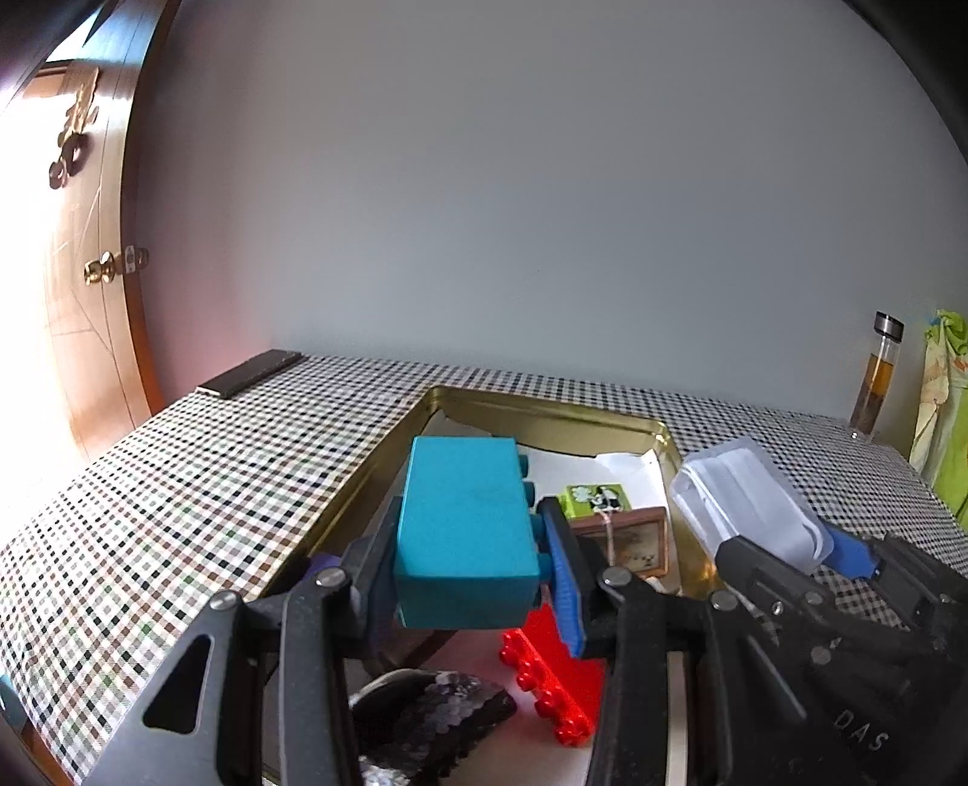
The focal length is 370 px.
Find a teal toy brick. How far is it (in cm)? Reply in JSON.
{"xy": [465, 569], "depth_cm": 8.8}
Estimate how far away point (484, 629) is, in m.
0.100
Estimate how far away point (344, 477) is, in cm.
26.9
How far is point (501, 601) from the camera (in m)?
0.092
